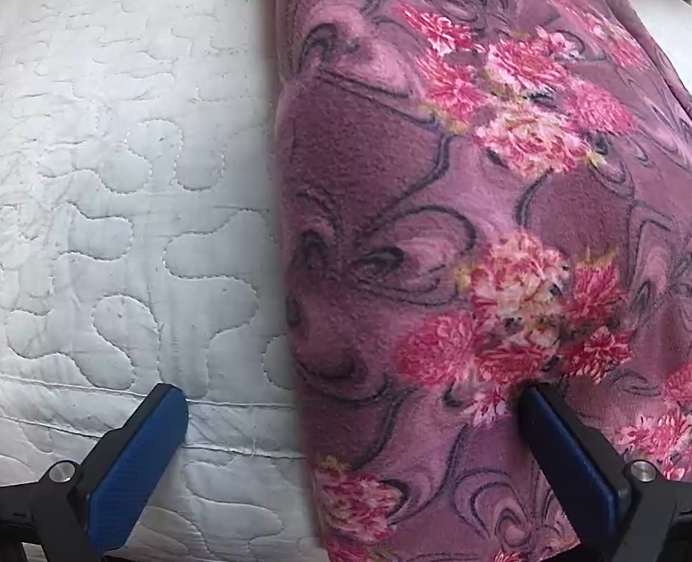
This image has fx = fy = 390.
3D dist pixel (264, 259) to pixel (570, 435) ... 9.7cm
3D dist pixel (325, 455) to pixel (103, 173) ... 11.6cm
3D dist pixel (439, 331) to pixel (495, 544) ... 7.3cm
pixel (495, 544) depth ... 9.3cm
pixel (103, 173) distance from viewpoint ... 11.5cm
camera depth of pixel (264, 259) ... 11.6cm
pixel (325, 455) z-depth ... 9.0cm
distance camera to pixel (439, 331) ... 8.7cm
